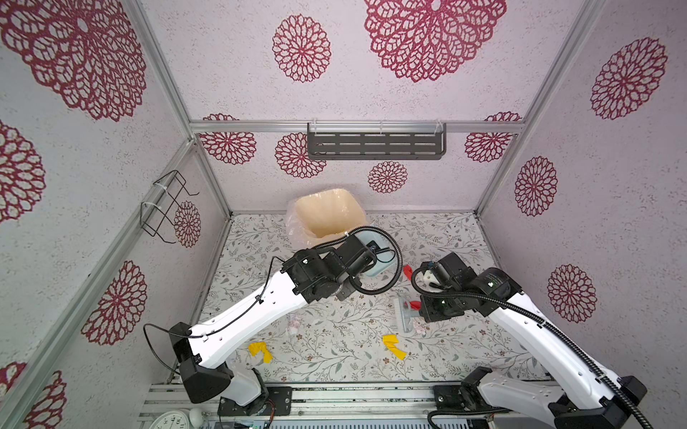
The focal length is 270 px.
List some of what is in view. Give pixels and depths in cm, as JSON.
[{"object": "white dial gauge", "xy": [173, 419], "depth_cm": 69.4}]
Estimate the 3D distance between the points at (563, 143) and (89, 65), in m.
1.259
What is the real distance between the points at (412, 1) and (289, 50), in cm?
35.7
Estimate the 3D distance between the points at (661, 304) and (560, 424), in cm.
38.7
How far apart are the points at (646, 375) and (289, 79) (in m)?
1.202
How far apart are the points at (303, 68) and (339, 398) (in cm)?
99.3
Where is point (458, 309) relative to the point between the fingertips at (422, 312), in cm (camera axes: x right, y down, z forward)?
3.0, -5.1, -15.9
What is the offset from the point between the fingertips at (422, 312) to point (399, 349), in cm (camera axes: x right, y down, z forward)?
-3.9, 15.1, 11.3
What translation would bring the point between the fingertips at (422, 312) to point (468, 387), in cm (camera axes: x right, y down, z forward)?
10.0, 17.5, -5.7
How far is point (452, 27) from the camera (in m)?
0.742
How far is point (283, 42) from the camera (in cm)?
76.0
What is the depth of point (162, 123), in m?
0.833
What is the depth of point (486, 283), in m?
0.488
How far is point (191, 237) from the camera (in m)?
0.994
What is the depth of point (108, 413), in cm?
64.5
